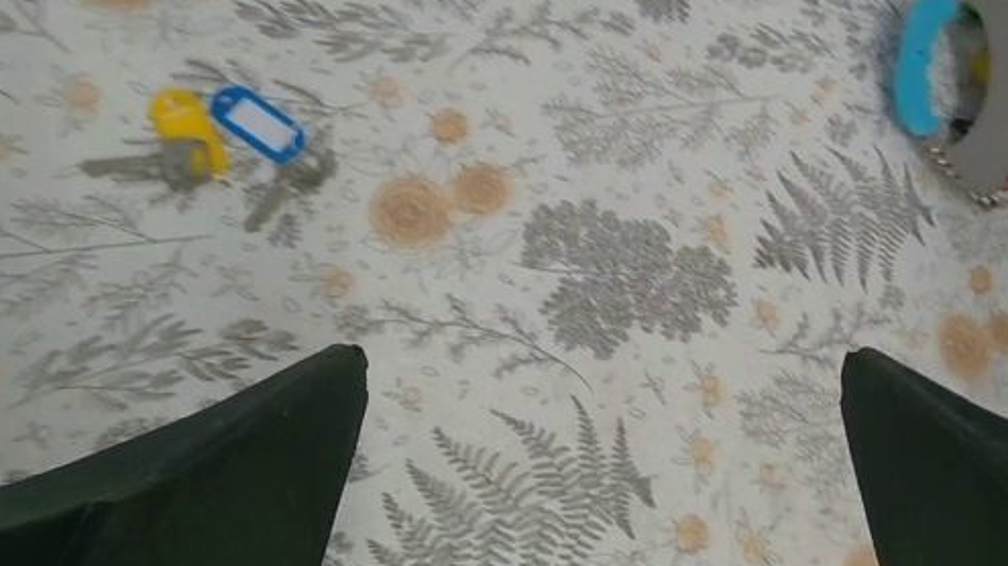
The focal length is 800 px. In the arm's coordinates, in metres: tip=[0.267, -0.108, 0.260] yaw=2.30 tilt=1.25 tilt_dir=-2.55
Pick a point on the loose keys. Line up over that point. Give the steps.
Loose keys: pixel (196, 145)
Spot straight below the gripper: (399, 463)
Offset right in the picture ≈ -0.107 m
Offset up in the picture ≈ 0.141 m
Picture right, in the arm's axes = (cos(yaw), sin(yaw)) = (cos(2.30), sin(2.30)) = (-0.666, 0.746)
Picture up, in the arm's axes = (-sin(yaw), cos(yaw)) = (-0.746, -0.666)
Move = offset right * picture right + offset up * picture up = -0.107 * (-0.666, 0.746) + 0.141 * (-0.746, -0.666) = (-0.034, -0.174) m
Goal = tip + move = (0.267, -0.108) + (-0.034, -0.174) = (0.233, -0.282) m
Length of the move = sqrt((-0.034)^2 + (-0.174)^2) = 0.177 m
Lined up to begin with (within 0.02 m)? 0.177 >= 0.02, so no
